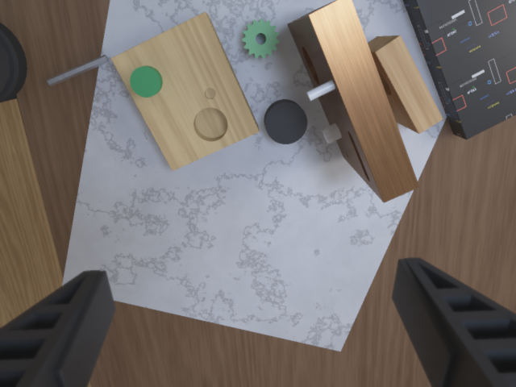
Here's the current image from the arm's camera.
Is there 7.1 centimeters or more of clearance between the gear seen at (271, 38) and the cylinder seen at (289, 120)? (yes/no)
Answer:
no
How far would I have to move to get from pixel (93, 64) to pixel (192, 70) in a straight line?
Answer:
11.1 centimeters
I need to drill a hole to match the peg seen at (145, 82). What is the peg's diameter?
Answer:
2.9 centimeters
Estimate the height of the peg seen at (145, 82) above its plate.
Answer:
1.2 centimeters
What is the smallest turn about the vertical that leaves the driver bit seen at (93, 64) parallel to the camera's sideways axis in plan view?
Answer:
21°
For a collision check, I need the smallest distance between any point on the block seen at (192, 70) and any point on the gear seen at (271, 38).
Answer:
2.0 centimeters
